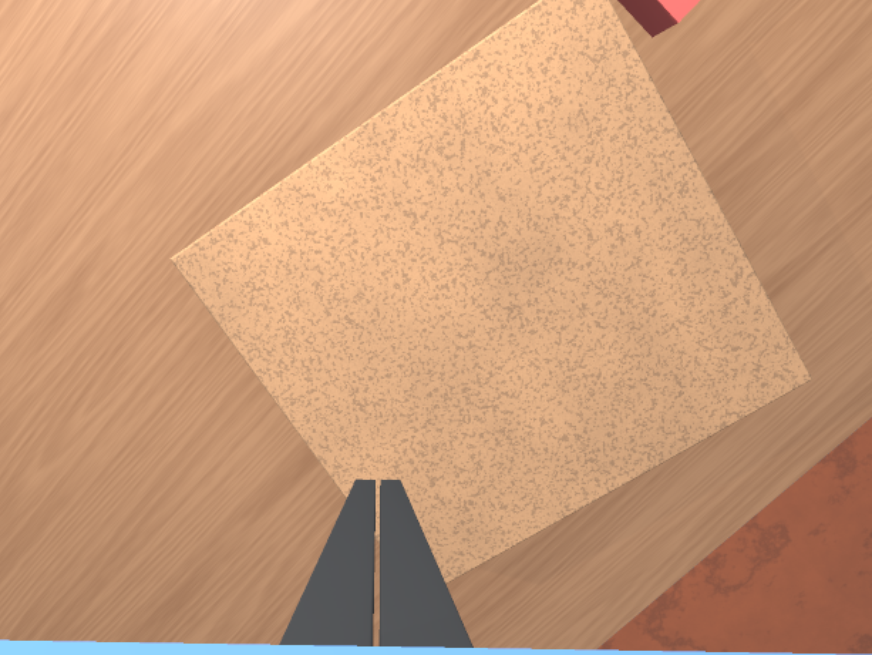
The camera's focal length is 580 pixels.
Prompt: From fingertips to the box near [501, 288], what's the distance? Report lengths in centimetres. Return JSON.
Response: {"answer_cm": 10}

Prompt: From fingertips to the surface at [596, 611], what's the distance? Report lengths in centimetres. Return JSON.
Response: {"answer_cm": 19}

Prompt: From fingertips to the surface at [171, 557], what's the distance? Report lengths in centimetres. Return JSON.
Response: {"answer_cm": 18}

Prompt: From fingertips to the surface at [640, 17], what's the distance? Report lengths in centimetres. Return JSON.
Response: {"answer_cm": 19}

